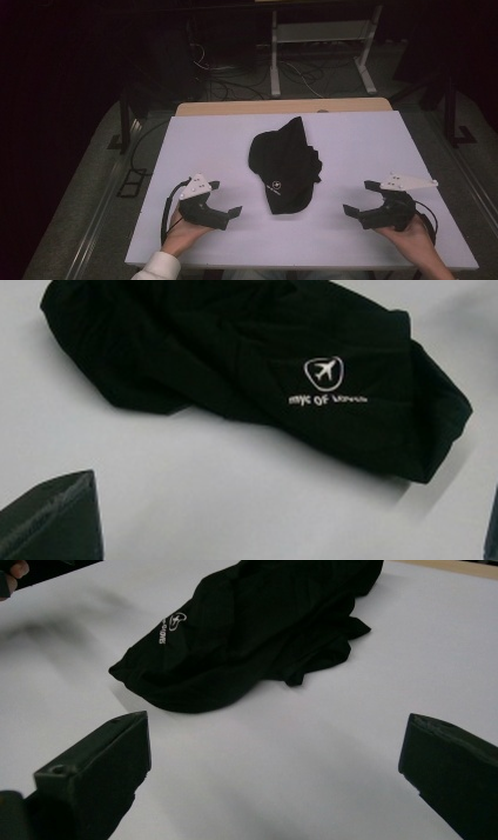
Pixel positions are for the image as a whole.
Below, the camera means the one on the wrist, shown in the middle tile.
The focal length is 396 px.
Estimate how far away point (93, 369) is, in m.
0.22
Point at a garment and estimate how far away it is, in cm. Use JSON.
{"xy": [255, 357], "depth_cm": 21.8}
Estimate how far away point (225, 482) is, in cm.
20.0
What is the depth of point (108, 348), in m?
0.22
